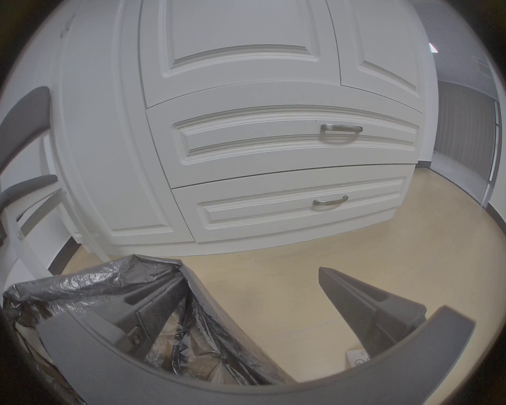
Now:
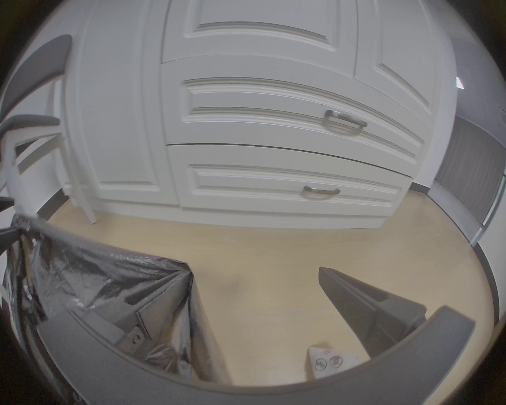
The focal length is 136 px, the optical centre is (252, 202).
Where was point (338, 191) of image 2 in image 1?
[346, 197]
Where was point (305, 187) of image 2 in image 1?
[314, 202]
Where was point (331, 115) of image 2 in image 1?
[326, 128]
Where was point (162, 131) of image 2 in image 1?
[164, 177]
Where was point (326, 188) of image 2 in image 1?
[335, 198]
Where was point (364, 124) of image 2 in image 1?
[360, 129]
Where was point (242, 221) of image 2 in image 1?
[258, 244]
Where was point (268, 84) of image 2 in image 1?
[258, 112]
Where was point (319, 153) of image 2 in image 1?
[321, 167]
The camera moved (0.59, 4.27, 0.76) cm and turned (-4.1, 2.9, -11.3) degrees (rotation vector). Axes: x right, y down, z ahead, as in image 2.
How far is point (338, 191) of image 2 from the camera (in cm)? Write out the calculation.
In image 1: (346, 197)
Lens distortion: too large to triangulate
Estimated depth ≈ 33.9 cm
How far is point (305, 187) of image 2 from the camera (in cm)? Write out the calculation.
In image 1: (314, 202)
Lens distortion: small
Without the rotation = (314, 202) rotated by (4.1, -2.9, 11.3) degrees = (306, 204)
Parallax in y = 204 - 187 = 17 px
Pixels from centre = 204 - 202 = 2 px
Depth = (focal length · move down - pixels from centre · move ahead) / parallax = (136 · 4.27 - 2 · 0.76) / 17 = (580.72 - 1.52) / 17 = 579.2 / 17 = 34.1 cm
